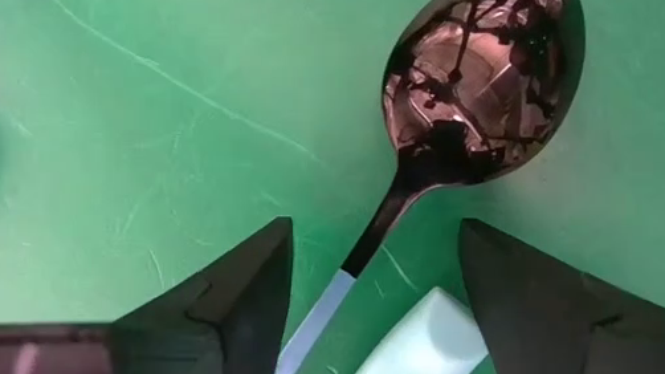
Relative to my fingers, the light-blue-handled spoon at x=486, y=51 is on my right.
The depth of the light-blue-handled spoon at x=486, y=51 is 92 millimetres.
